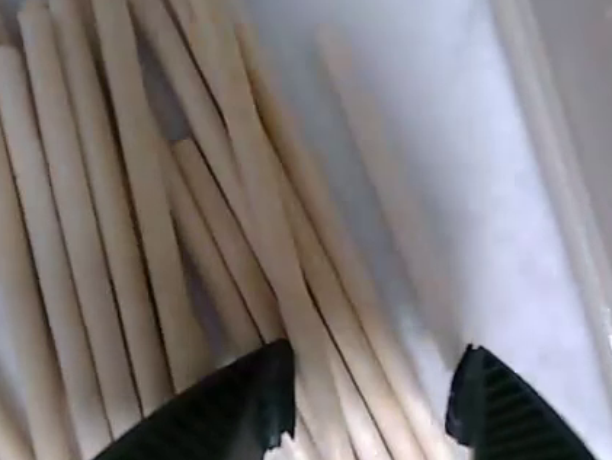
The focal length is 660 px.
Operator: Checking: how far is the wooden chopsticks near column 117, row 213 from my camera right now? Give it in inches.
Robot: 4.9
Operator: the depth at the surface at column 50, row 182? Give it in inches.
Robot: 4.8
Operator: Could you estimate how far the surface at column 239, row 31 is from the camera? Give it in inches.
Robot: 5.1
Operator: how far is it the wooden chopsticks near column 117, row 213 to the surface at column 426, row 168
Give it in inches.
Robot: 2.5
